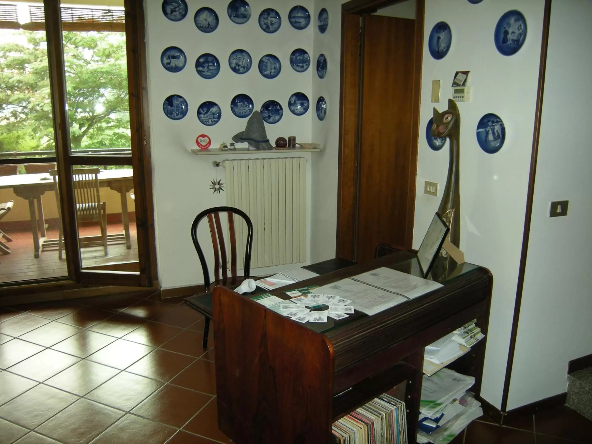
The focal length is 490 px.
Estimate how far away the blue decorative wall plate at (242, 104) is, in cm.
386.5
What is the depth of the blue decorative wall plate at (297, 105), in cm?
402.0
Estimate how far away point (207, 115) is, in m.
3.78
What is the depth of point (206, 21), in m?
3.64
